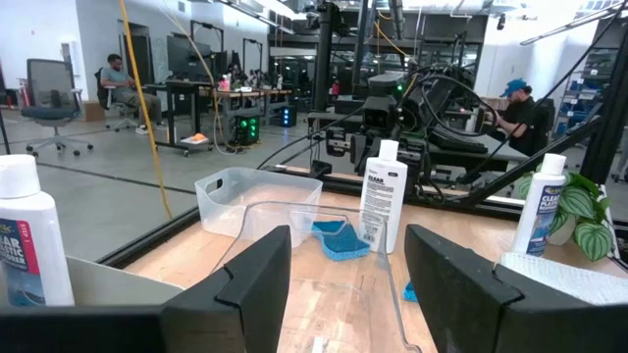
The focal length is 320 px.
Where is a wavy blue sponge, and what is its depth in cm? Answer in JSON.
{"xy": [343, 246], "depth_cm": 50.6}
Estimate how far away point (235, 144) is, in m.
4.895
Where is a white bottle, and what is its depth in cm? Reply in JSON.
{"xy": [535, 221], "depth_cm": 48.7}
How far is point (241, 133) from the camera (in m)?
4.940
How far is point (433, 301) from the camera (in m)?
0.085
